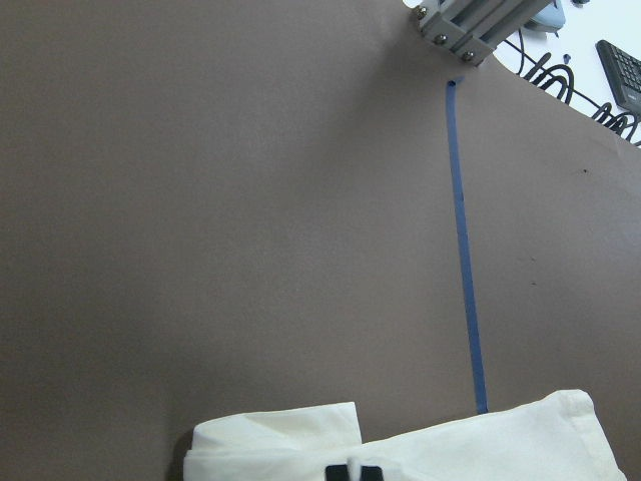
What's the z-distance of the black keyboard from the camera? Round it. roughly 34in
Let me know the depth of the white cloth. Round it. roughly 12in
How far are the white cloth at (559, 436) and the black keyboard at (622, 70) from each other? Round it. roughly 32in
